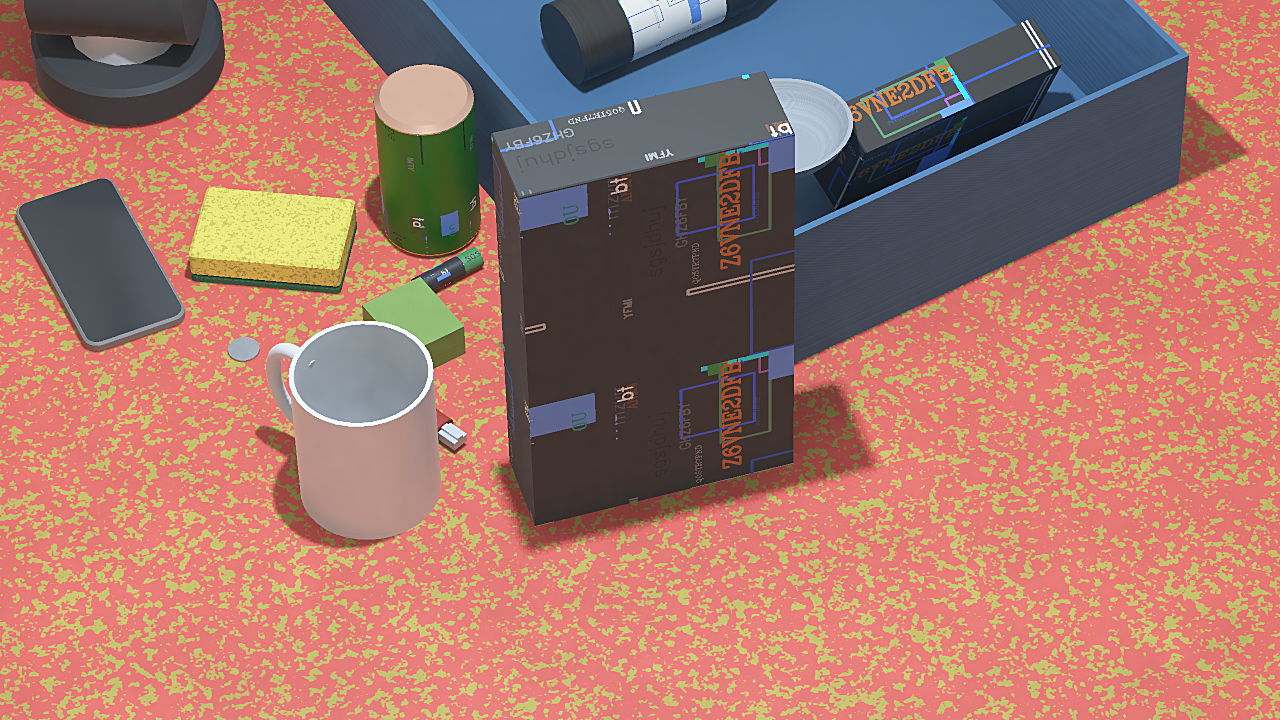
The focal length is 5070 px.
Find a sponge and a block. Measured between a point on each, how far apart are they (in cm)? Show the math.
Sponge: at (273, 240), depth ≈ 338.2 cm
Block: at (420, 319), depth ≈ 333.0 cm
Offset in the image plane ≈ 11.4 cm
Depth offset = 338.2 - 333.0 = 5.2 cm
Straight-line distance = √(offset in the image plane² + depth offset²) = √(11.4² + 5.2²) = 12.5 cm
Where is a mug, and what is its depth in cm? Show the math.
Location: (362, 427)
Opposite edges: (336, 325), (397, 534)
Size in the image = √((397 - 336)² + (534 - 325)²) = 218 px
Real size ≈ 13.9 cm
Depth = focal length × real size / size in the image = 5070 × 13.9 / 218 = 323.3 cm
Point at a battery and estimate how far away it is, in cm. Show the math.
Location: (452, 269)
Opposite edges: (426, 283), (480, 255)
Size in the image = √((480 - 426)² + (283 - 255)²) = 61 px
Real size ≈ 4.2 cm
Depth = focal length × real size / size in the image = 5070 × 4.2 / 61 = 349.1 cm
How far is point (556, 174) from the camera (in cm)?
303.3
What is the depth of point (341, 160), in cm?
347.0
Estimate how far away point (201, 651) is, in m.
3.173
